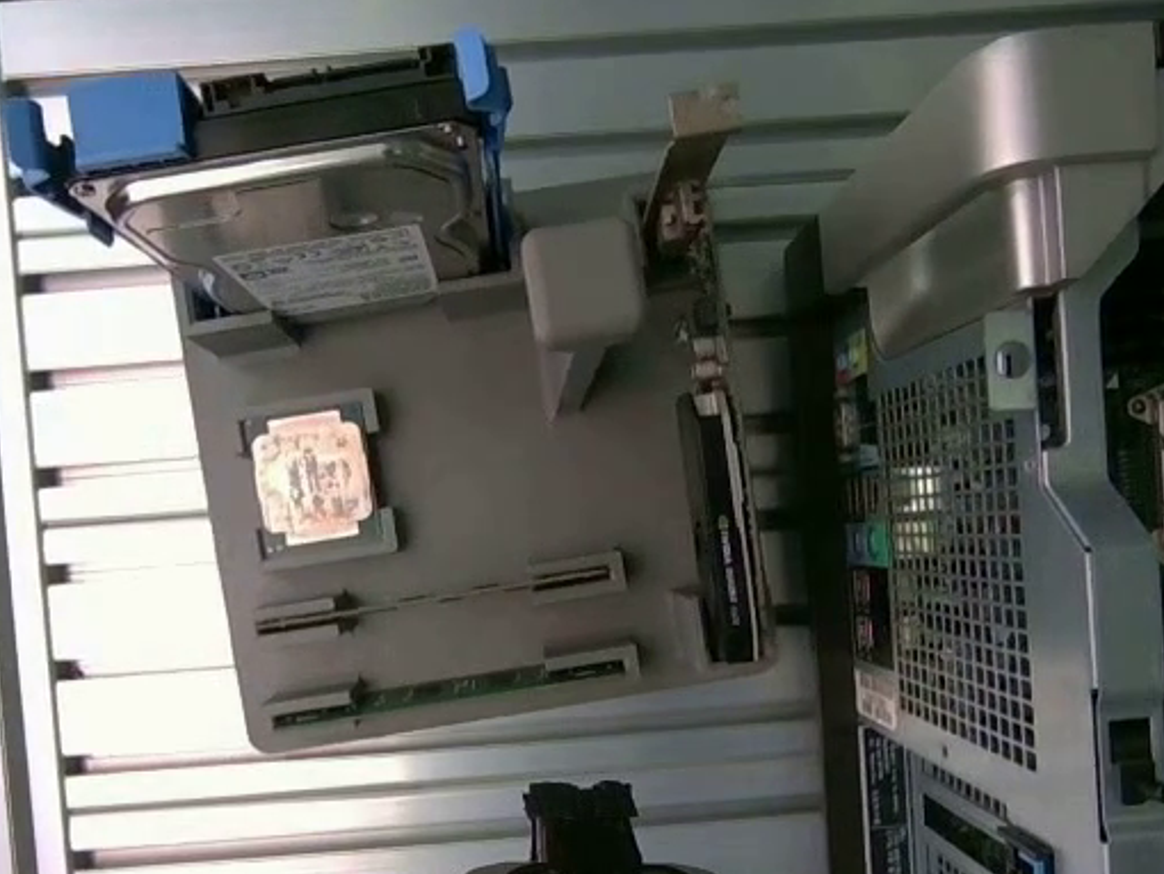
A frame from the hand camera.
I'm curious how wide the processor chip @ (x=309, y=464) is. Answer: approximately 4.4 cm
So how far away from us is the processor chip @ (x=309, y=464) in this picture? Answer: approximately 34.6 cm
